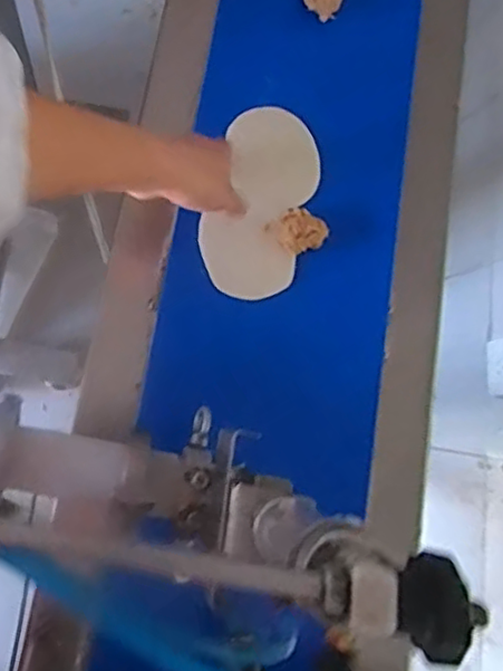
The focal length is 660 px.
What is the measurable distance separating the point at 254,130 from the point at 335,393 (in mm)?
243

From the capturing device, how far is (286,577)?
272mm

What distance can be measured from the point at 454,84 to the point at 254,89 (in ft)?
0.616

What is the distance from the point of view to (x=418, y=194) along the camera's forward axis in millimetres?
635

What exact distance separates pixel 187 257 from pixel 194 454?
0.175 meters

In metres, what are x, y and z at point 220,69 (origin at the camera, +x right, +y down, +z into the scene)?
(-0.030, -0.261, 0.618)

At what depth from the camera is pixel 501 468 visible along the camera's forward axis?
4.036 feet

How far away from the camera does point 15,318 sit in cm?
130.2

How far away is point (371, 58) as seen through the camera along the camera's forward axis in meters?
0.644

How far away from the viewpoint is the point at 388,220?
0.626 meters

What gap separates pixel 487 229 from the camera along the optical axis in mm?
1297

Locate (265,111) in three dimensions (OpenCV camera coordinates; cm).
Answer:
(1.3, -21.6, 61.5)

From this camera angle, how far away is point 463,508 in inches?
51.15

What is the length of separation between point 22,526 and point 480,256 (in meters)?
1.192

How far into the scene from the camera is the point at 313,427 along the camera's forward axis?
58.3 centimetres

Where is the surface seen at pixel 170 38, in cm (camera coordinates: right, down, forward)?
(-7.7, -29.0, 60.1)

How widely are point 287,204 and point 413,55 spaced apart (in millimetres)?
202

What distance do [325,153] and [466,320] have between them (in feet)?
2.519
